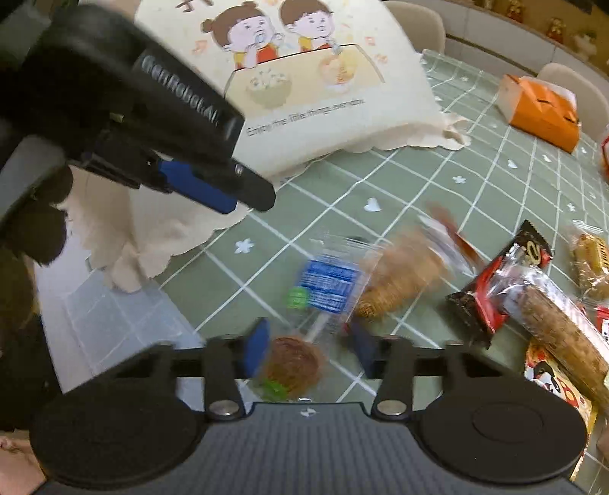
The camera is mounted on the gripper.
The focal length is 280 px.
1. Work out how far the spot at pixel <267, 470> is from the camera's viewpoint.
Roughly 4.0 centimetres.
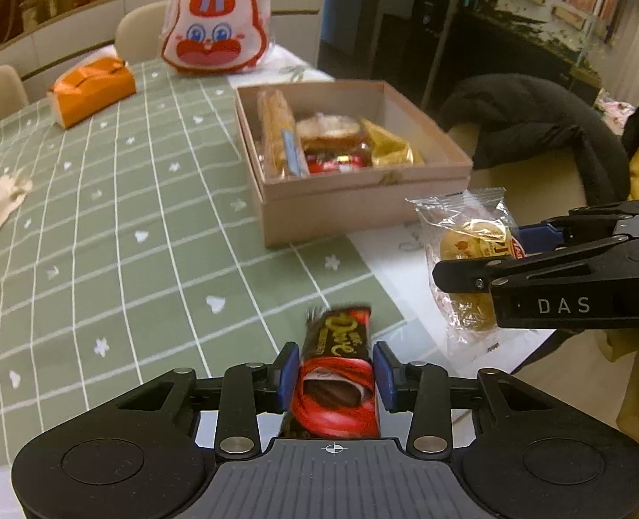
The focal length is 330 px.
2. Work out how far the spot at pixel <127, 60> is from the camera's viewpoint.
Roughly 87.9 centimetres.
